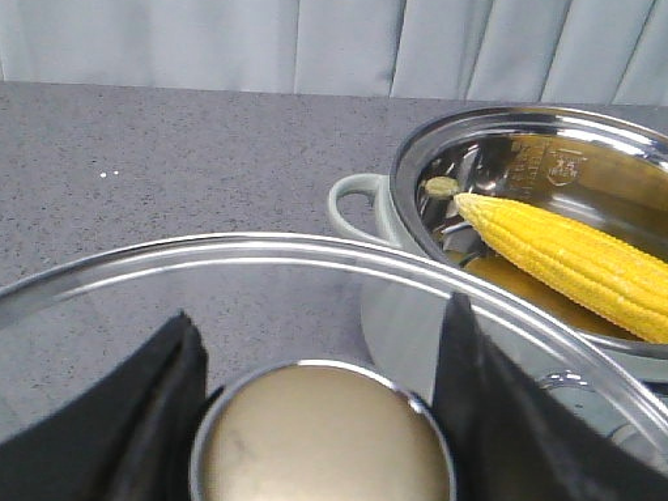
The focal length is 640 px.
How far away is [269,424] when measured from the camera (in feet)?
0.328

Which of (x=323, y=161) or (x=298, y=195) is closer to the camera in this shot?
(x=298, y=195)

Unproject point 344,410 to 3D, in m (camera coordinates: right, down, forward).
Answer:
(0.002, 0.025, 0.103)

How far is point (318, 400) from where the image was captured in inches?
4.08

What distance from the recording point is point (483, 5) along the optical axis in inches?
27.59

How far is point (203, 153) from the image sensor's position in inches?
24.97

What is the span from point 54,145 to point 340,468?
604mm

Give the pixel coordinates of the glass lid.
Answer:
(111, 319)

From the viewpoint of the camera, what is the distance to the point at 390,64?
2.411 ft

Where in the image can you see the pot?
(404, 318)

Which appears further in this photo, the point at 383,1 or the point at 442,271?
the point at 383,1

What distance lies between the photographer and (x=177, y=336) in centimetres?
10.7

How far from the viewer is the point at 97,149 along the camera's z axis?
62.0 cm

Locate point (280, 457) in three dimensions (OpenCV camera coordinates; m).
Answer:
(-0.008, 0.030, 0.096)

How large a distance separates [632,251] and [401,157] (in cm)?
15.8

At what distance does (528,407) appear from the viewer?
89mm

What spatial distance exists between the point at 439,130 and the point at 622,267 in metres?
0.143

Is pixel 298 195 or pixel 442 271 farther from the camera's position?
pixel 298 195

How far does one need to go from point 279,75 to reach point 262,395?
0.674 metres
